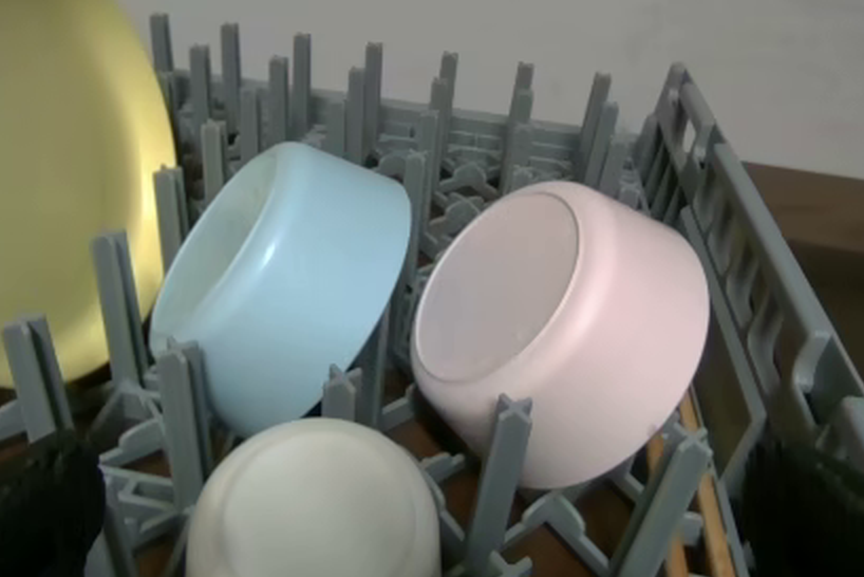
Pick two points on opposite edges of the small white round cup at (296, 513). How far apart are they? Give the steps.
Physical size ~ 5.5 cm
Opposite edges: (195, 513), (436, 513)
Apparent size = 436 - 195 = 241 px
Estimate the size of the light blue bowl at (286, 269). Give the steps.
Physical size ~ 9.7 cm
Opposite edges: (211, 398), (351, 164)
Apparent size = sqrt((351 - 211)**2 + (398 - 164)**2) = 273 px
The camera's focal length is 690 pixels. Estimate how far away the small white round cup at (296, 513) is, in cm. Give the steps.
Depth = focal length * physical size / apparent size = 690 * 5.5 / 241 = 15.7 cm
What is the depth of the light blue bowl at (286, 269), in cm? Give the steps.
Depth = focal length * physical size / apparent size = 690 * 9.7 / 273 = 24.5 cm
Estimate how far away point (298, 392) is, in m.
0.23
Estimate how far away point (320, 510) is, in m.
0.15
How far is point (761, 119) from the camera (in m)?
0.57
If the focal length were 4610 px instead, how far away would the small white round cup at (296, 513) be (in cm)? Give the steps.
Depth = focal length * physical size / apparent size = 4610 * 5.5 / 241 = 105.2 cm
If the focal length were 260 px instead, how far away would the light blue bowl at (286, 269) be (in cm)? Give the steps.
Depth = focal length * physical size / apparent size = 260 * 9.7 / 273 = 9.2 cm
